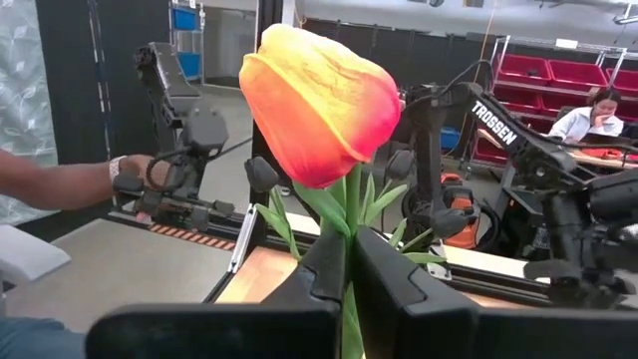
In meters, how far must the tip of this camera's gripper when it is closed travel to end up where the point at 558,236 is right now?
0.46

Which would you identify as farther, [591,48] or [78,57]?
[591,48]

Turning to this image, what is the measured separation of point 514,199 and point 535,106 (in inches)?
82.87

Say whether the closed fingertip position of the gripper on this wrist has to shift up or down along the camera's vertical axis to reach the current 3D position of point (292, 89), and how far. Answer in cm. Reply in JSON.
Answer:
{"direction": "up", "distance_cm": 4.2}

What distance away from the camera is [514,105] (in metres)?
3.75

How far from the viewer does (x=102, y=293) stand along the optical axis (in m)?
1.68

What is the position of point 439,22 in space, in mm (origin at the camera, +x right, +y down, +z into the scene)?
(1581, -2120, 4273)

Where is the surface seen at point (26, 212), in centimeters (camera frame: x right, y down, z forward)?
(-171.0, 18.5, 184.9)

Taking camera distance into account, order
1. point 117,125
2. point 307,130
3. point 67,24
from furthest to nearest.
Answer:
point 117,125 > point 67,24 > point 307,130

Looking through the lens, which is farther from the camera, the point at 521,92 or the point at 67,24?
the point at 521,92

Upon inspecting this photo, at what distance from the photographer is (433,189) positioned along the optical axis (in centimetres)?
61.8

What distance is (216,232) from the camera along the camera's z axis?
2.564ft

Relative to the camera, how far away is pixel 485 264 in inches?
30.51

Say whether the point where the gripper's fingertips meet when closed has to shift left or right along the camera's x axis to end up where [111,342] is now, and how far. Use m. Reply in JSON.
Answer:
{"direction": "left", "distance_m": 0.034}

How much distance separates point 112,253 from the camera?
6.543 feet

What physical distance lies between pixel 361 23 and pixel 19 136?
415.1cm

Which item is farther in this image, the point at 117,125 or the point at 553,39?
the point at 553,39

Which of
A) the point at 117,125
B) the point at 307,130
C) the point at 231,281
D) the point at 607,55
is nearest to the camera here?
the point at 307,130

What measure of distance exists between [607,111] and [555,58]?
52.16 inches

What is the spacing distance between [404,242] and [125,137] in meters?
2.52

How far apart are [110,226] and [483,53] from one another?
446.8cm

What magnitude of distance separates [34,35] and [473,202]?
2.73 meters

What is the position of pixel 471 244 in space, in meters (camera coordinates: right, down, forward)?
(1.008, 0.428, 2.151)

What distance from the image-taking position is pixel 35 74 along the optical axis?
1692mm

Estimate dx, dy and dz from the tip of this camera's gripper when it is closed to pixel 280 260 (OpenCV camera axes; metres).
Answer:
(-0.101, 0.160, 0.612)

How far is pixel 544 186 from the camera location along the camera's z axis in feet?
1.52

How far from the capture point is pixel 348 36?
4.60m
